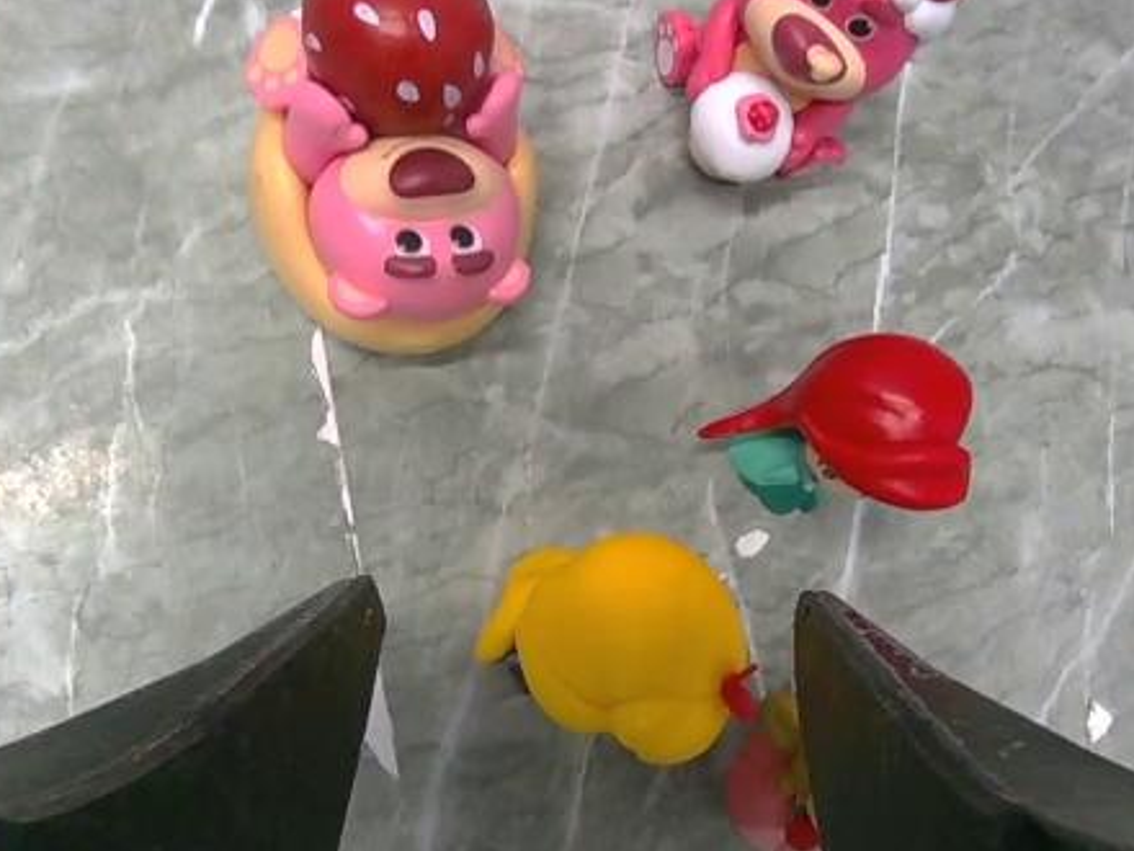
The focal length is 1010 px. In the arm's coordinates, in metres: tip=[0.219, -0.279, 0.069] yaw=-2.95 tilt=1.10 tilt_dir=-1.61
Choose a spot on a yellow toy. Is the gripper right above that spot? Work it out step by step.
Yellow toy: at (622, 643)
Where the gripper would land: (541, 616)
Gap right in the image ≈ 0.009 m
Gap up in the image ≈ -0.004 m
Image right, in the arm's axes = (cos(yaw), sin(yaw)) = (cos(-2.95), sin(-2.95)) = (-0.982, -0.190)
Image up, in the arm's axes = (-sin(yaw), cos(yaw)) = (0.190, -0.982)
Move = gap right × image right + gap up × image up = 0.009 × (-0.982, -0.190) + (-0.004) × (0.190, -0.982) = (-0.010, 0.002) m
New position = tip + move = (0.219, -0.279) + (-0.010, 0.002) = (0.209, -0.277) m
Distance to move = √((-0.010)² + 0.002²) = 0.010 m
Lined up (within 0.02 m)? 0.010 < 0.02, so yes
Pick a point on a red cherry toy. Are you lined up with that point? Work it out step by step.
Red cherry toy: at (872, 419)
Where the gripper would land: (541, 616)
Gap right in the image ≈ 0.059 m
Gap up in the image ≈ 0.037 m
Image right, in the arm's axes = (cos(yaw), sin(yaw)) = (cos(-2.95), sin(-2.95)) = (-0.982, -0.190)
Image up, in the arm's axes = (-sin(yaw), cos(yaw)) = (0.190, -0.982)
Move = gap right × image right + gap up × image up = 0.059 × (-0.982, -0.190) + 0.037 × (0.190, -0.982) = (-0.051, -0.048) m
New position = tip + move = (0.219, -0.279) + (-0.051, -0.048) = (0.168, -0.327) m
Distance to move = √((-0.051)² + (-0.048)²) = 0.070 m
Lined up (within 0.02 m)? 0.070 ≥ 0.02, so no
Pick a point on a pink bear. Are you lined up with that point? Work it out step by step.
Pink bear: at (813, 34)
Where the gripper would land: (541, 616)
Gap right in the image ≈ 0.047 m
Gap up in the image ≈ 0.111 m
Image right, in the arm's axes = (cos(yaw), sin(yaw)) = (cos(-2.95), sin(-2.95)) = (-0.982, -0.190)
Image up, in the arm's axes = (-sin(yaw), cos(yaw)) = (0.190, -0.982)
Move = gap right × image right + gap up × image up = 0.047 × (-0.982, -0.190) + 0.111 × (0.190, -0.982) = (-0.025, -0.118) m
New position = tip + move = (0.219, -0.279) + (-0.025, -0.118) = (0.194, -0.397) m
Distance to move = √((-0.025)² + (-0.118)²) = 0.121 m
Lined up (within 0.02 m)? 0.121 ≥ 0.02, so no
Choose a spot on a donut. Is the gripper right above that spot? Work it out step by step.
Donut: at (400, 153)
Where the gripper would land: (541, 616)
Gap right in the image ≈ -0.027 m
Gap up in the image ≈ 0.076 m
Image right, in the arm's axes = (cos(yaw), sin(yaw)) = (cos(-2.95), sin(-2.95)) = (-0.982, -0.190)
Image up, in the arm's axes = (-sin(yaw), cos(yaw)) = (0.190, -0.982)
Move = gap right × image right + gap up × image up = -0.027 × (-0.982, -0.190) + 0.076 × (0.190, -0.982) = (0.041, -0.070) m
New position = tip + move = (0.219, -0.279) + (0.041, -0.070) = (0.260, -0.349) m
Distance to move = √(0.041² + (-0.070)²) = 0.081 m
Lined up (within 0.02 m)? 0.081 ≥ 0.02, so no
